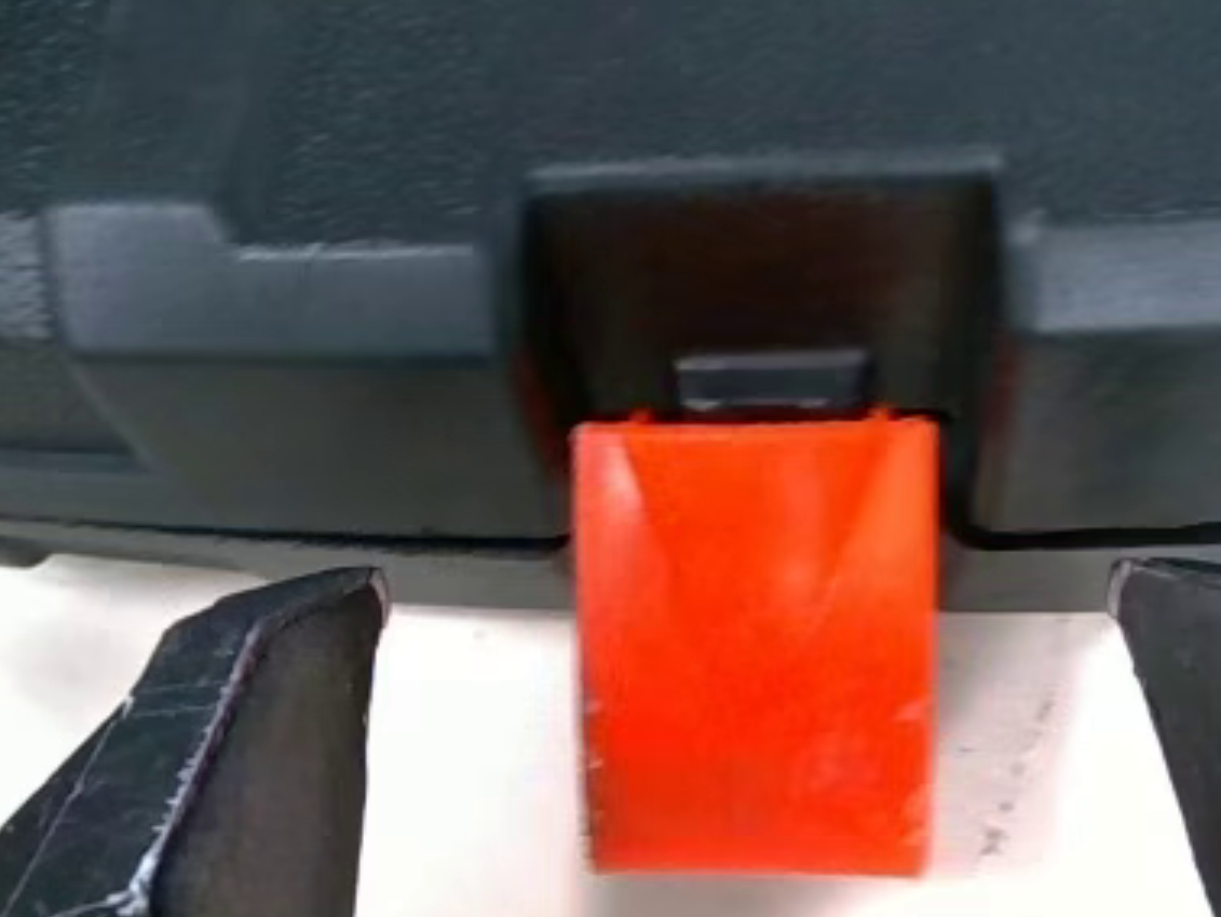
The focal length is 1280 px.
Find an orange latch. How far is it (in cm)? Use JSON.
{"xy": [756, 558], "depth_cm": 9.7}
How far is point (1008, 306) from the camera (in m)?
0.083
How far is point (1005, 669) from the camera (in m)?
0.136
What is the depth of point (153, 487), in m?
0.113
